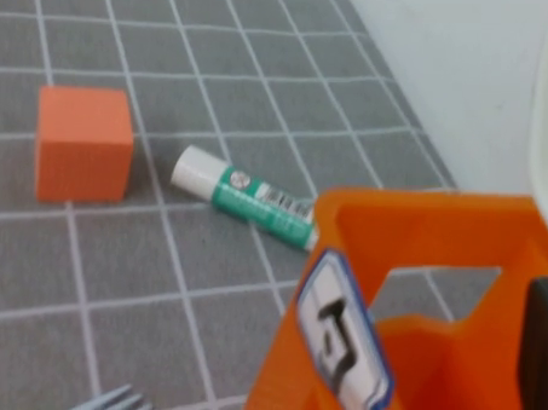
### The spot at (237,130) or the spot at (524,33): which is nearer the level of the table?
The spot at (237,130).

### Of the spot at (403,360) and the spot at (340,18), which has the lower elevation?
The spot at (340,18).

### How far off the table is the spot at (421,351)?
0.049 metres.

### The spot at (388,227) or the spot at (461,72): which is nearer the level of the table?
The spot at (461,72).

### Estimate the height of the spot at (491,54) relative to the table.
0.069 metres.

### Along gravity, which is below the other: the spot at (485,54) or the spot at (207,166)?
The spot at (207,166).

